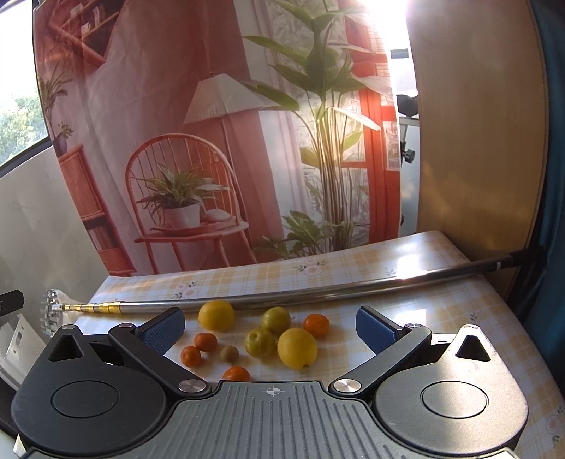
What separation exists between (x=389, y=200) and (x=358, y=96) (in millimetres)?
320

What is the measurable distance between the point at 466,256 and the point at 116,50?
116.5cm

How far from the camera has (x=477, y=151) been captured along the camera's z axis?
399 mm

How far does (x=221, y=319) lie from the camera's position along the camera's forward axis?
424 millimetres

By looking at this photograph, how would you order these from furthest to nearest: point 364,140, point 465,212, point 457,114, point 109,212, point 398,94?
point 109,212
point 398,94
point 364,140
point 465,212
point 457,114

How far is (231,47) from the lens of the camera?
55.9cm

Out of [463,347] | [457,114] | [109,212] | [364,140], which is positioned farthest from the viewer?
[109,212]

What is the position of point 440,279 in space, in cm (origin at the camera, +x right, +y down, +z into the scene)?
(30.7, 5.8, 40.6)

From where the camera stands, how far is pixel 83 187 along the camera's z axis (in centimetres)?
84.1

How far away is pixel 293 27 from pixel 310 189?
483mm

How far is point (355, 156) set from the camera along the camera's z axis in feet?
2.276

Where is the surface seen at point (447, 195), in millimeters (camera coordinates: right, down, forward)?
(417, -122, 513)

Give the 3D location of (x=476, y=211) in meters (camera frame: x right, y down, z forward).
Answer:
(0.466, -0.083, 0.461)

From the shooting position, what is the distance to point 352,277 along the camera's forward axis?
0.493 m

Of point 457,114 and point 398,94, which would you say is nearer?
point 457,114

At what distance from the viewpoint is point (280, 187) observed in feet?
2.585

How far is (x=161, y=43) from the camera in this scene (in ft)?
1.814

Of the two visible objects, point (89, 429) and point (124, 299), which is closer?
point (89, 429)

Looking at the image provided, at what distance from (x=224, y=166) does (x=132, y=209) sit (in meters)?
0.404

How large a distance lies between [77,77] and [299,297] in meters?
1.022

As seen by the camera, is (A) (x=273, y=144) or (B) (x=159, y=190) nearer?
(A) (x=273, y=144)

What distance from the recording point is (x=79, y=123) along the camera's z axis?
0.699 metres

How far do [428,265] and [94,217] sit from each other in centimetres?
114.8
